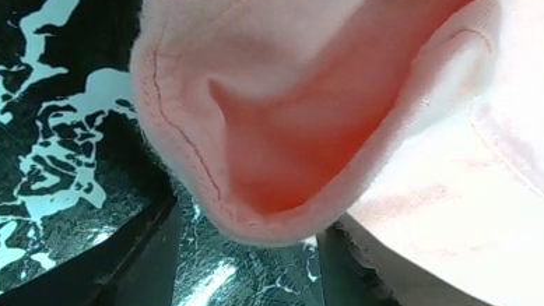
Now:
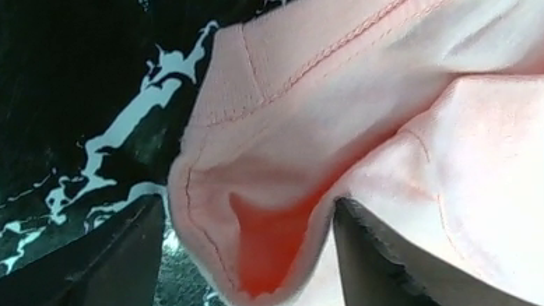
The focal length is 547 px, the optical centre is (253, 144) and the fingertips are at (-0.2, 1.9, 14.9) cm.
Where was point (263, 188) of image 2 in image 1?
[249, 72]
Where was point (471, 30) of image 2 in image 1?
out of view
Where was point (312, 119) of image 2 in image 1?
out of view
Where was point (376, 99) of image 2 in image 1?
out of view
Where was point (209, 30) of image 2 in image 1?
out of view
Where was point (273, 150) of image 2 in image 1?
[257, 23]
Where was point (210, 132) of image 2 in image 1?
[174, 2]
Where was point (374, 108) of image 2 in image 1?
out of view
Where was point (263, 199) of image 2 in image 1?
[250, 85]
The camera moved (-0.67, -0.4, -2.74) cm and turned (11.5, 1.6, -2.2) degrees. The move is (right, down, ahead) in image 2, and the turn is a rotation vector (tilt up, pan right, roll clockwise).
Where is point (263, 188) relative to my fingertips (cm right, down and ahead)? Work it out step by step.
In image 1: (249, 72)
Lens distortion: small
Without the rotation = (249, 72) rotated by (-11.5, -1.6, 2.2) degrees = (234, 182)
Shift in x = 234 − 263 = -29 px
Pixels from centre = 234 − 253 = -19 px
Depth = (focal length × move right − pixels from centre × move ahead) / shift = (547 × (-0.67) − (-19) × (-2.74)) / (-29) = (-366.49 − 52.06) / (-29) = -418.55 / (-29) = 14.4 cm
Right of the camera = (x − centre x) × depth / focal length = (263 − 253) × 14.4 / 547 = 0.3 cm
Down from the camera = (y − centre y) × depth / focal length = (188 − 144) × 14.4 / 547 = 1.2 cm
Offset = (right, down, depth) − fingertips = (0.3, 1.2, 14.4) − (-0.2, 1.9, 14.9) = (0.5, -0.7, -0.5) cm
If I closed now, would that point be between the fingertips? yes
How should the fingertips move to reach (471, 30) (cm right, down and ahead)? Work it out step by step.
In image 1: out of view, so can't triangulate
Depth ≈ 15.2 cm
Right of the camera = (x − centre x) × depth / focal length = (471 − 253) × 15.2 / 547 = 6.1 cm
Down from the camera = (y − centre y) × depth / focal length = (30 − 144) × 15.2 / 547 = -3.2 cm
Offset = (right, down, depth) − fingertips = (6.1, -3.2, 15.2) − (-0.2, 1.9, 14.9) = (6.3, -5.1, 0.3) cm
If I closed now, would that point be between the fingertips? no
